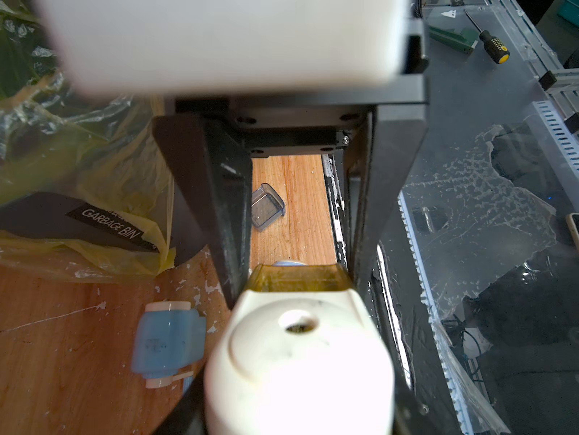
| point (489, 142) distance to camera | 448 mm |
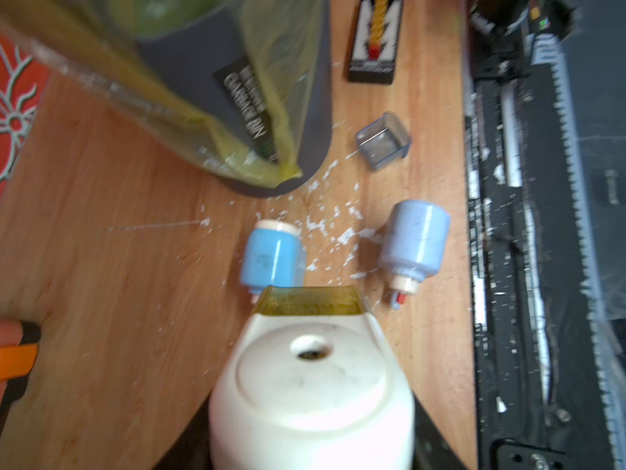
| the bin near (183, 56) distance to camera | 139 mm |
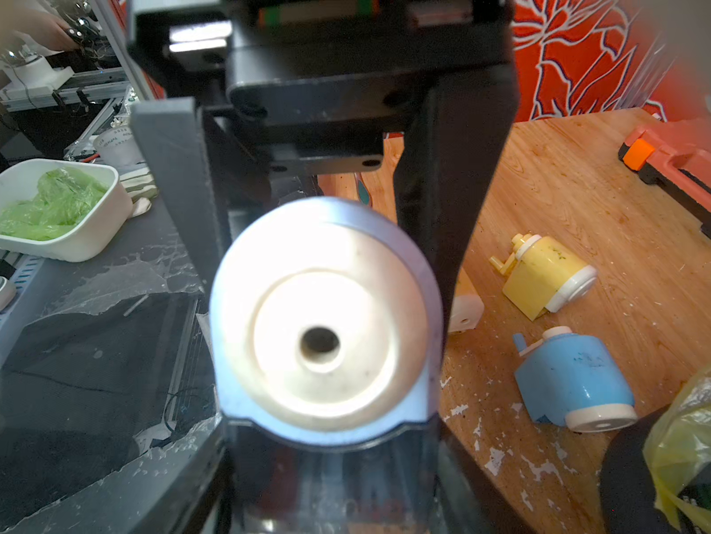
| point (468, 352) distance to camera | 367 mm |
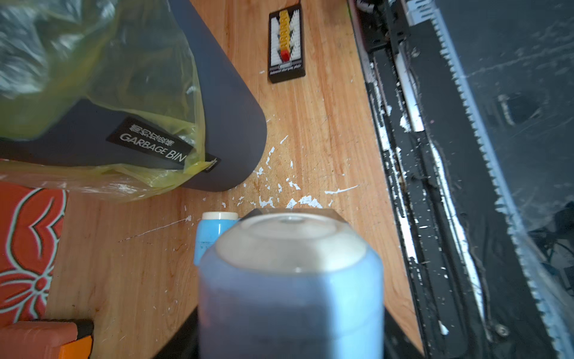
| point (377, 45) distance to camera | 335 mm |
